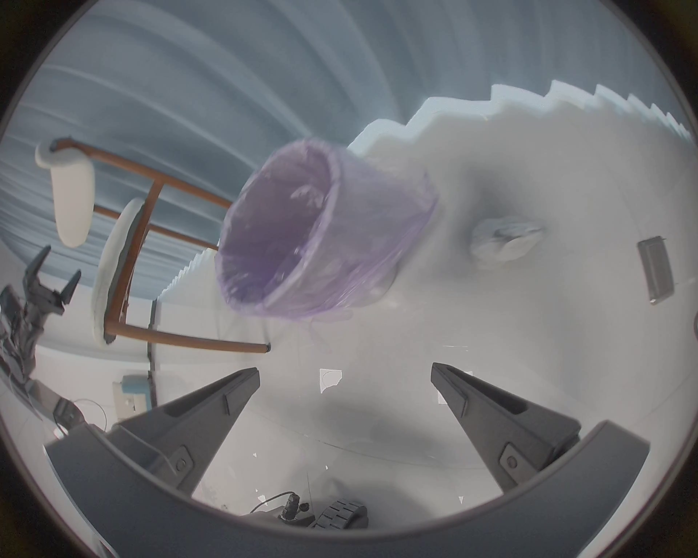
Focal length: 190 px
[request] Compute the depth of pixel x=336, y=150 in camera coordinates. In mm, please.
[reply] 167 mm
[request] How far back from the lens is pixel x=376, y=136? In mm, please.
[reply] 461 mm
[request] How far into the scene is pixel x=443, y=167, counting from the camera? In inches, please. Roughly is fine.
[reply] 13 in
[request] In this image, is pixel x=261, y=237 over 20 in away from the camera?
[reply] No
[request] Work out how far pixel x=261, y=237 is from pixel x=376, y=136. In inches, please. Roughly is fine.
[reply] 17 in
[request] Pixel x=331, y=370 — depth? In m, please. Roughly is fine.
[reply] 0.39 m
